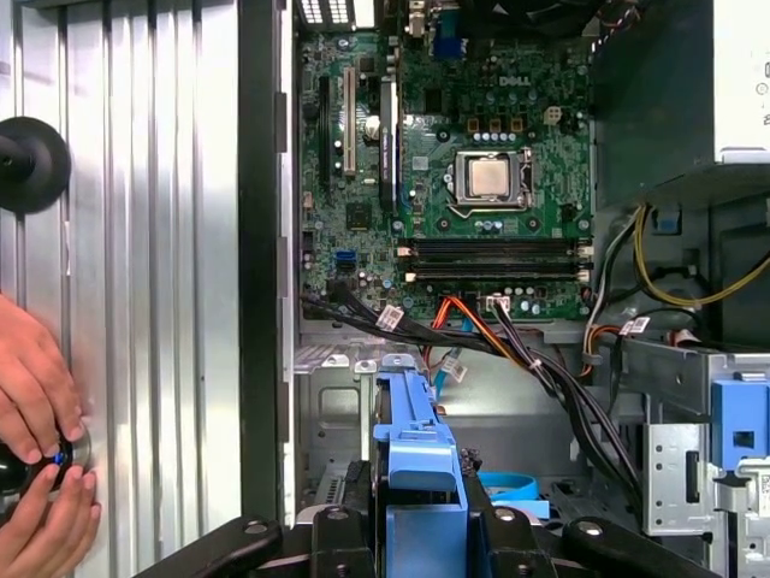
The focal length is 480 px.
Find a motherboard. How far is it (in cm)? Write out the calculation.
Position in the image: (445, 167)
Opposite edges: (301, 167), (588, 167)
Apparent span = 588 - 301 = 287 px
Physical span: about 24.3 cm
Distance from the camera = focal length * physical span / apparent span = 480 * 24.3 / 287 = 40.6 cm
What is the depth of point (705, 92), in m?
0.266
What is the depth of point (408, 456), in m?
0.120
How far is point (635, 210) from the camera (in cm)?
40.2
